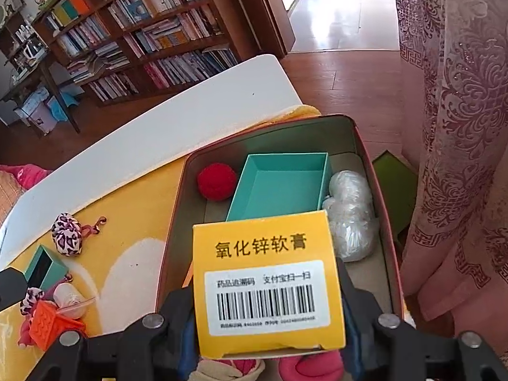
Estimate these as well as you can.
[request] Trimming a strip off just one side edge, which side, right or left, would you crop to cut out the orange studded cube at (x=47, y=326) but keep the red ball? Format: JSON
[reply] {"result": "left"}
[request] To shift a zoomed-in viewing window from the red ball over to the orange studded cube at (x=47, y=326), would the window move left or right? Format: JSON
[reply] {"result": "left"}
[request] Suppose the image is a map with north at the bottom. Is the red ball north of the orange studded cube at (x=47, y=326)? Format: JSON
[reply] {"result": "no"}
[request] If the robot must leave behind whichever item appears nearer the bottom of the photo, which of the red ball or the orange studded cube at (x=47, y=326) does it take? Format: JSON
[reply] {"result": "the red ball"}
